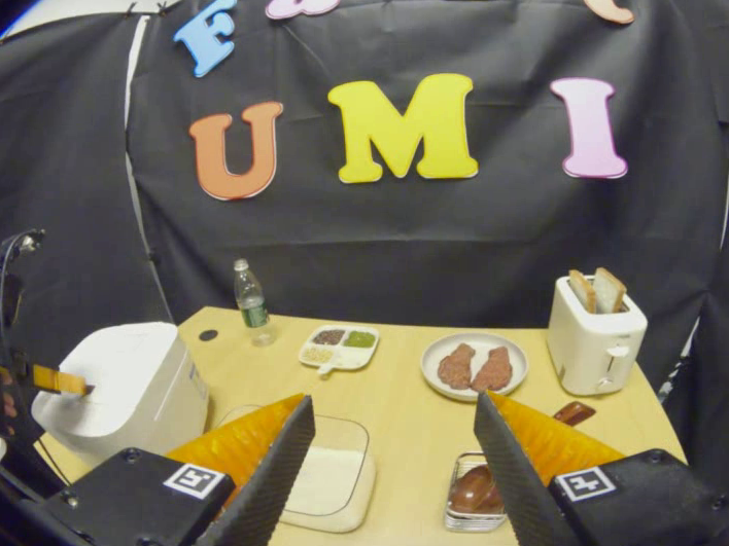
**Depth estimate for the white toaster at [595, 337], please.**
About 387 mm.

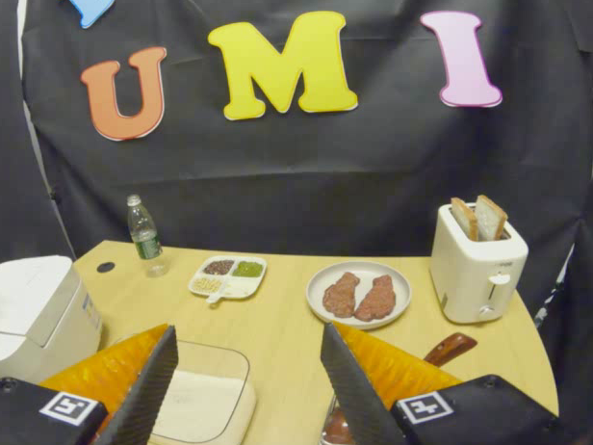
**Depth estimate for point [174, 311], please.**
About 555 mm.

